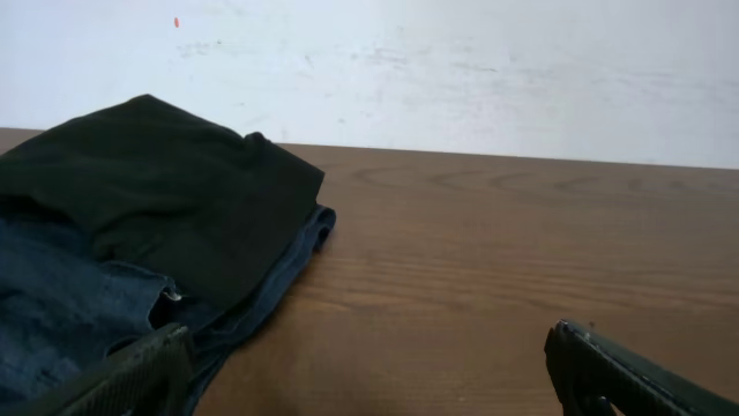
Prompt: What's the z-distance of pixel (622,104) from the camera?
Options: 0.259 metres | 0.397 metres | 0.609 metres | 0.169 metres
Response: 0.609 metres

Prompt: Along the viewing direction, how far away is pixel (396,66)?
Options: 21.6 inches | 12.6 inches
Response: 21.6 inches

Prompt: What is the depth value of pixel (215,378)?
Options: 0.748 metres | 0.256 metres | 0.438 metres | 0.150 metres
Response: 0.256 metres

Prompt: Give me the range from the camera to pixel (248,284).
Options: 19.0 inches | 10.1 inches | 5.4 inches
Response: 10.1 inches

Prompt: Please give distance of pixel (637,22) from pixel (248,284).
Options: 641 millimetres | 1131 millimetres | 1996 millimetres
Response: 641 millimetres

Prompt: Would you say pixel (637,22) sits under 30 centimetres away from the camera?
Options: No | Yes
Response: No

